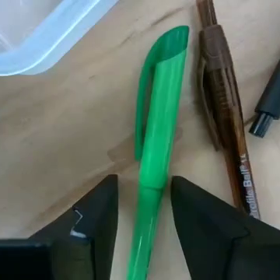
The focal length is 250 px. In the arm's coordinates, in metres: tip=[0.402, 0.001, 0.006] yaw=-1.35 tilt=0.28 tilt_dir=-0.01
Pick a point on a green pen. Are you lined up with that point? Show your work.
Green pen: pixel (155, 148)
Spot straight below the gripper: (145, 186)
Offset right in the image ≈ 0.003 m
Offset up in the image ≈ 0.017 m
Image right, in the arm's axes = (cos(yaw), sin(yaw)) = (cos(-1.35), sin(-1.35)) = (0.219, -0.976)
Image up, in the arm's axes = (-sin(yaw), cos(yaw)) = (0.976, 0.219)
Move = offset right · image right + offset up · image up = 0.003 · (0.219, -0.976) + 0.017 · (0.976, 0.219) = (0.017, 0.001) m
Goal = tip + move = (0.402, 0.001) + (0.017, 0.001) = (0.419, 0.002) m
Length of the move = √(0.017² + 0.001²) = 0.017 m
Lined up (within 0.02 m)? 0.017 < 0.02, so yes
